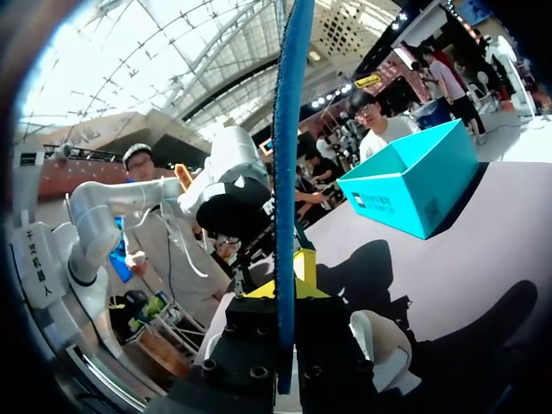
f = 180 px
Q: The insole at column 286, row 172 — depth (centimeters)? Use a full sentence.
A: The estimated depth of the insole at column 286, row 172 from the camera is 5.6 cm.
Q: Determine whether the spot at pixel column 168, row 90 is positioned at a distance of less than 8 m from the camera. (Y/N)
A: Y
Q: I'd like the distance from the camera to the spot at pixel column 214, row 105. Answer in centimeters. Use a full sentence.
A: From where the picture was taken, the spot at pixel column 214, row 105 is about 493.9 cm away.
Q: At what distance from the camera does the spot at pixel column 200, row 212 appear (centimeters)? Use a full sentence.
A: The distance between the lens and the spot at pixel column 200, row 212 is 19.9 cm.
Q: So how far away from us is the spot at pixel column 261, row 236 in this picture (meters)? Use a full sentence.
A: Measured from the camera, the spot at pixel column 261, row 236 is 0.238 m away.
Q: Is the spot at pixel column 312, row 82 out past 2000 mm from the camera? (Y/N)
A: Y
